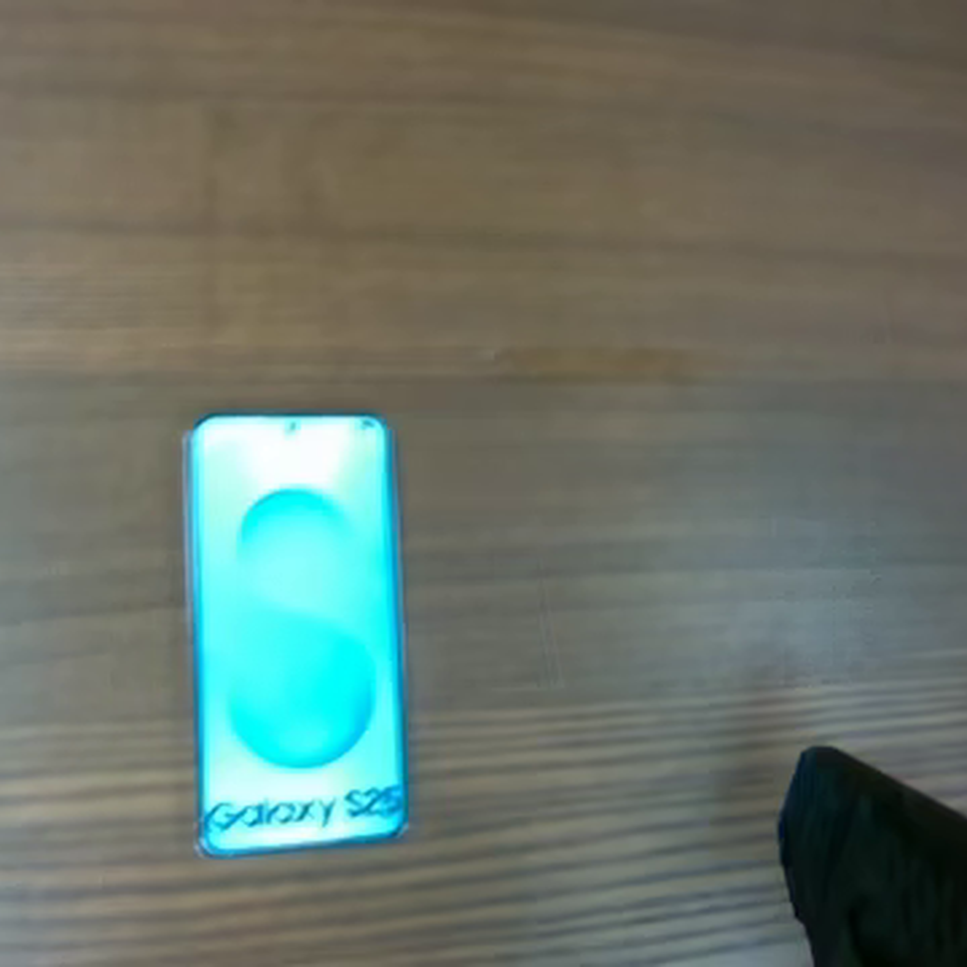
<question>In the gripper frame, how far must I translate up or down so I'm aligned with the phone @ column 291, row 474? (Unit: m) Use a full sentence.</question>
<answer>The gripper should go 0.056m down.</answer>
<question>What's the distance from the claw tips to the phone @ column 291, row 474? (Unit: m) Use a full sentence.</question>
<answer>The phone @ column 291, row 474 lies roughly 0.210m from the fingertips.</answer>
